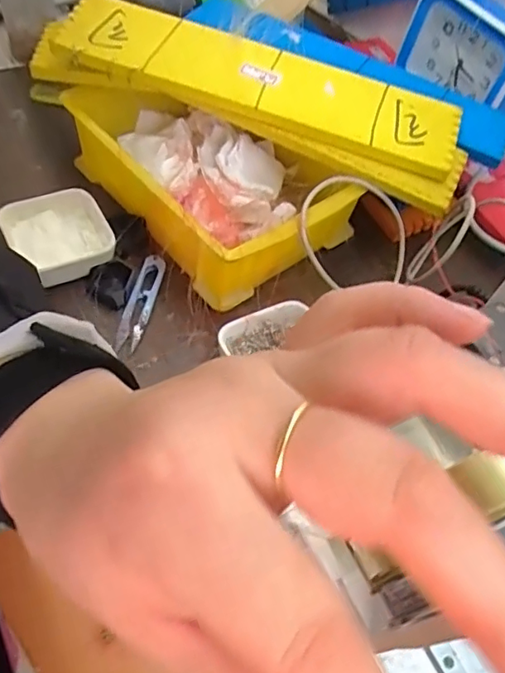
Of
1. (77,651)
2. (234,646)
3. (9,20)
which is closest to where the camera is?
(234,646)

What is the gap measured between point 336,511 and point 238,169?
0.451m

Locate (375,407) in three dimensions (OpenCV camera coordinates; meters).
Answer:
(0.026, 0.015, 0.114)

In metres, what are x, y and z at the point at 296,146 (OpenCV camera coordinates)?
(0.037, -0.162, 0.480)

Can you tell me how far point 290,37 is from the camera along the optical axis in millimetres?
553

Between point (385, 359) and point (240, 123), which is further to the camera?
point (240, 123)

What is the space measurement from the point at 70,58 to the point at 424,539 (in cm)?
51.0

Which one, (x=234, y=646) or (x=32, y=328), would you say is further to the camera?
(x=32, y=328)

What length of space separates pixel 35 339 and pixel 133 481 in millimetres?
104

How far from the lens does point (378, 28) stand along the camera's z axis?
28.90 inches

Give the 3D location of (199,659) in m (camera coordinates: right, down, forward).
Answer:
(-0.012, 0.076, 0.121)

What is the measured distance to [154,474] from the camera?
9.9 cm

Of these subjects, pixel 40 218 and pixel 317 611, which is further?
pixel 40 218

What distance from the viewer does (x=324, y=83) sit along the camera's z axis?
49.1 centimetres

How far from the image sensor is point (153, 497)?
99 mm

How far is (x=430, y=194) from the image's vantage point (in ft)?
1.536

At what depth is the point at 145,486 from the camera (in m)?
0.100

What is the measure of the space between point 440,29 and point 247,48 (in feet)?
0.786

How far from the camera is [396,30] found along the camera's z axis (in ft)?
2.353

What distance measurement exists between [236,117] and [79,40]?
0.492ft

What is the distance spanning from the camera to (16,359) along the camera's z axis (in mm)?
182

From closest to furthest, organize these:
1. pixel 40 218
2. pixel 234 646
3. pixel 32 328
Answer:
1. pixel 234 646
2. pixel 32 328
3. pixel 40 218

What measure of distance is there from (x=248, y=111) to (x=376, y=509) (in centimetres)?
43.0
